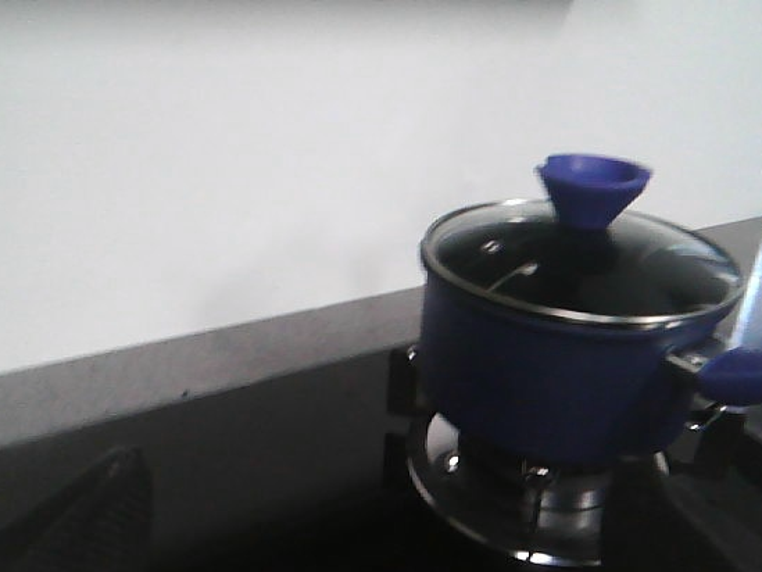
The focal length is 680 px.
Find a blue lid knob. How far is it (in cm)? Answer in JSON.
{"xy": [591, 188], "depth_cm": 34.2}
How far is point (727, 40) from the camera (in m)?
0.74
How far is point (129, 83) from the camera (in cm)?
48.0
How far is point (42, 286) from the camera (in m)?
0.51
